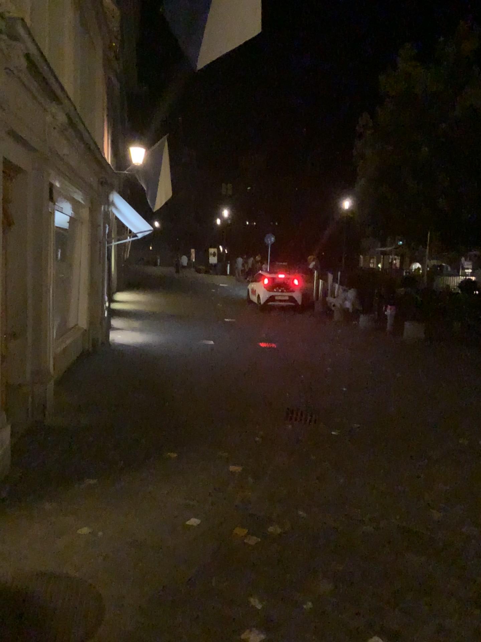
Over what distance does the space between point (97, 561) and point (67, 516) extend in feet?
1.91

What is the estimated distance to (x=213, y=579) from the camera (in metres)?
2.73

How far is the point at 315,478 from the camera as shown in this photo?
417cm

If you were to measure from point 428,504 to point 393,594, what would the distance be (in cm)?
122

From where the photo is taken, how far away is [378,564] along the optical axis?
2936 mm

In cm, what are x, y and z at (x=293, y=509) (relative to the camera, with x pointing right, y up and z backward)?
(36, -132, -361)

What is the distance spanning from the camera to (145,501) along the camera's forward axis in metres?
3.59

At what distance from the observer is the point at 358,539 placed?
10.5 ft

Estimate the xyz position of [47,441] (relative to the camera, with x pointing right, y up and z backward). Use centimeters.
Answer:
(-168, -112, -469)

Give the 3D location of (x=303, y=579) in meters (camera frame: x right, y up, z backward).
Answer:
(0.33, -1.37, -2.77)

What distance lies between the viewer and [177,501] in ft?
11.9

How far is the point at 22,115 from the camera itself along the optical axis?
13.8ft

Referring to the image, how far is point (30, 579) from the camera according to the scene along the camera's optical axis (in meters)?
2.64

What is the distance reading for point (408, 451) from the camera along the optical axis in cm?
489
